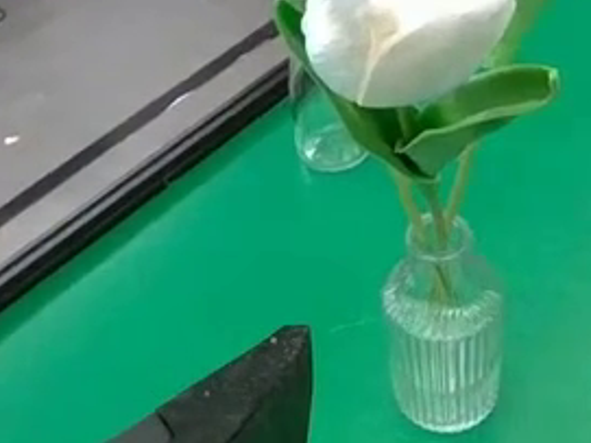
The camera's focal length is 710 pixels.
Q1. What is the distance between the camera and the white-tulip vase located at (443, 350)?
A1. Approx. 32.5 cm

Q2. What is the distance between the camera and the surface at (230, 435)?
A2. Approx. 7.3 cm

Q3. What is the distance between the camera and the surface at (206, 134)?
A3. Approx. 58.9 cm

